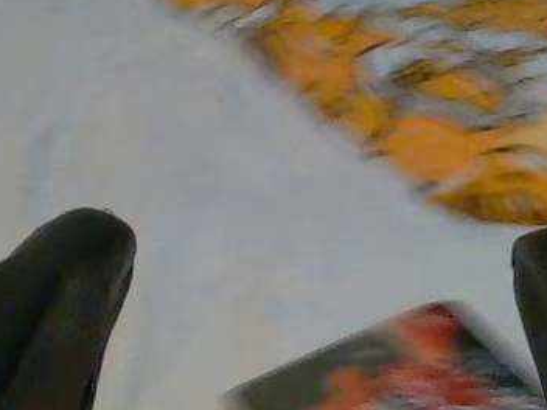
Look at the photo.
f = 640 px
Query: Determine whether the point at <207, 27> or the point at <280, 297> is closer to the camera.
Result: The point at <280, 297> is the nearer one.
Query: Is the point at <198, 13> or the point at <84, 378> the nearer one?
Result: I'd say the point at <84, 378>.
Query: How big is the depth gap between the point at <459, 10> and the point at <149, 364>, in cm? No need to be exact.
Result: 52cm behind.
